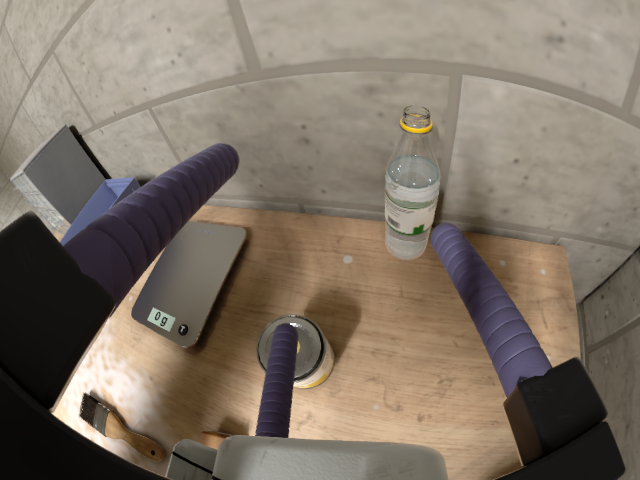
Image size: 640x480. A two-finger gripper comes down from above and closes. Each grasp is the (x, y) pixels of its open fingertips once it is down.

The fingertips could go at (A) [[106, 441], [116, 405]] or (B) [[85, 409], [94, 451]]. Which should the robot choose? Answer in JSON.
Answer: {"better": "A", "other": "finger_hits_object"}

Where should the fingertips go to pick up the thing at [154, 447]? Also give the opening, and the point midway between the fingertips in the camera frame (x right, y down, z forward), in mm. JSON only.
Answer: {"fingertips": [[109, 399], [118, 445]], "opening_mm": 82, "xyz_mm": [-338, 297, 266]}

